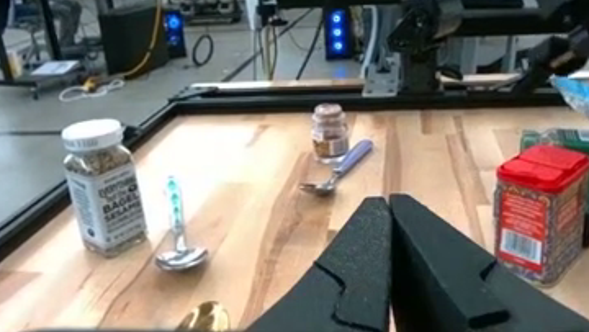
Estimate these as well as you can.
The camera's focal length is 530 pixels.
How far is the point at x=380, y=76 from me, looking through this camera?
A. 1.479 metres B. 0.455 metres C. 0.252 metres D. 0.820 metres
D. 0.820 metres
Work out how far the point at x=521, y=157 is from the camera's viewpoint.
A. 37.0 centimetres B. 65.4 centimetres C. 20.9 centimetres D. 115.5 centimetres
A. 37.0 centimetres
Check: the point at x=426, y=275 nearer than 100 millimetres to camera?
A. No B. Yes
B. Yes
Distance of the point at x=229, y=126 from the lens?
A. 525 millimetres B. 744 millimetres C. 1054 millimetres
B. 744 millimetres
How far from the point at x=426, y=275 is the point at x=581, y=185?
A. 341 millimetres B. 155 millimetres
A. 341 millimetres
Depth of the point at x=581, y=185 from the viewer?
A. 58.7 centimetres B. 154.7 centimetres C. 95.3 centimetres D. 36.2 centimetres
D. 36.2 centimetres
